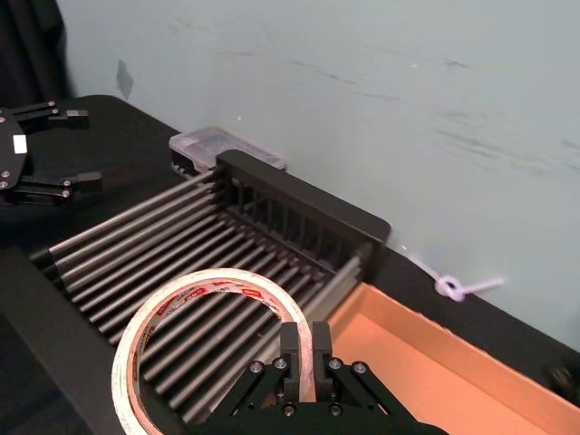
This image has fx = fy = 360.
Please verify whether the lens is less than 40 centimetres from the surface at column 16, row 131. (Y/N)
Y
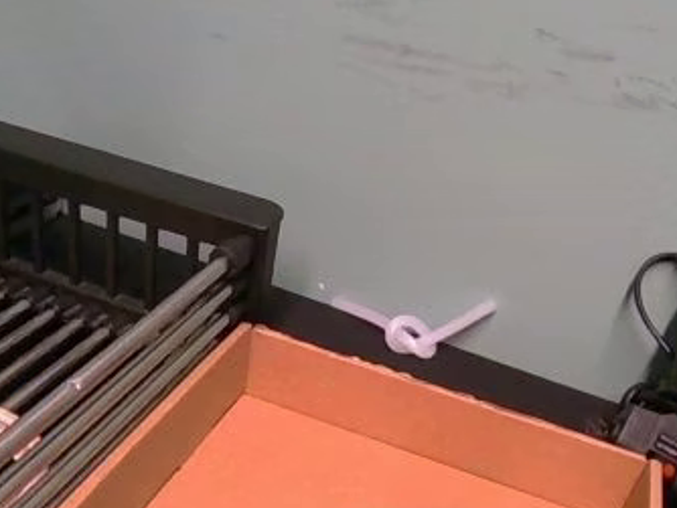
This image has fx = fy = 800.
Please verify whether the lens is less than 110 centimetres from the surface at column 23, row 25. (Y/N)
Y
